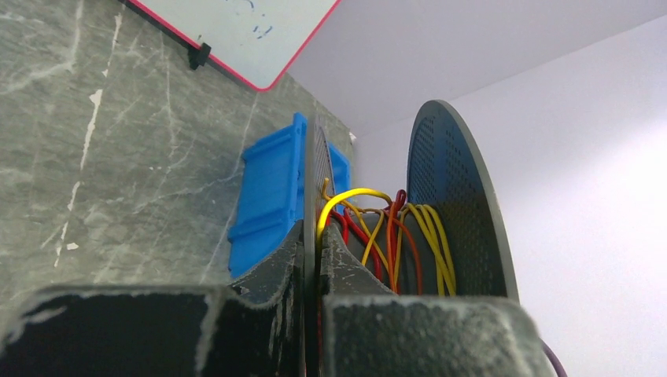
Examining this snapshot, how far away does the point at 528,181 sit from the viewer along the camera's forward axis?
0.715 metres

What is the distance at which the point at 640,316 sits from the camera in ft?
1.832

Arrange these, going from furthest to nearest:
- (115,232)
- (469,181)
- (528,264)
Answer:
(528,264)
(115,232)
(469,181)

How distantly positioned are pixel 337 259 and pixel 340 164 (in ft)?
1.649

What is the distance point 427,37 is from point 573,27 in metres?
0.301

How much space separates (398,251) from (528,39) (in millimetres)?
753

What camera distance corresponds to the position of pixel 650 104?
0.638 m

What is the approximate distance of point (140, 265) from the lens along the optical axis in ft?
1.166

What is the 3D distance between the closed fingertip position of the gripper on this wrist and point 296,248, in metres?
0.039

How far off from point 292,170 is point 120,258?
0.218 meters

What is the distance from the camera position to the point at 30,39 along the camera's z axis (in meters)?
0.327

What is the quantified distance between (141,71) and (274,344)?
472mm

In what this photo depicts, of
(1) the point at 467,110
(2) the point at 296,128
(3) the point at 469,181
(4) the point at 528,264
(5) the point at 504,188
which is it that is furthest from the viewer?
(1) the point at 467,110

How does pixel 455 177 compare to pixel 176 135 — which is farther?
pixel 176 135

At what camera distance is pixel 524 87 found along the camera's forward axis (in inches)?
30.71

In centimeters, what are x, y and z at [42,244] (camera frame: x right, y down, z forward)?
(-25.0, 4.7, 28.9)

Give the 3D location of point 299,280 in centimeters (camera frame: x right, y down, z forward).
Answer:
(-0.9, 2.5, 9.4)

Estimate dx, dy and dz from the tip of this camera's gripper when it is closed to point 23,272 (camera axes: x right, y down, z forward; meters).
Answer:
(-0.246, 0.049, 0.124)

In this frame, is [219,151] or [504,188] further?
[504,188]

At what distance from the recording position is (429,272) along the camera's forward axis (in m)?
0.160

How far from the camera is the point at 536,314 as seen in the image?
25.10 inches

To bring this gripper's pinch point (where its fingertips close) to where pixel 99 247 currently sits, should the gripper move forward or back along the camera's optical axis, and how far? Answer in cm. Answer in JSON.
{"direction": "forward", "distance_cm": 17.7}

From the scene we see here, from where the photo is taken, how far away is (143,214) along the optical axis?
0.375 meters

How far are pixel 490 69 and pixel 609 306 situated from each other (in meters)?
0.537

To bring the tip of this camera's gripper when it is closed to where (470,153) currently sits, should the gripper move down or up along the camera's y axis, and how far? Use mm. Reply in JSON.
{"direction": "up", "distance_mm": 33}

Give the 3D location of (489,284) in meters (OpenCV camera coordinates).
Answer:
(0.057, 0.034, 0.122)

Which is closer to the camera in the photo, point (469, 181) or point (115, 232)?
point (469, 181)
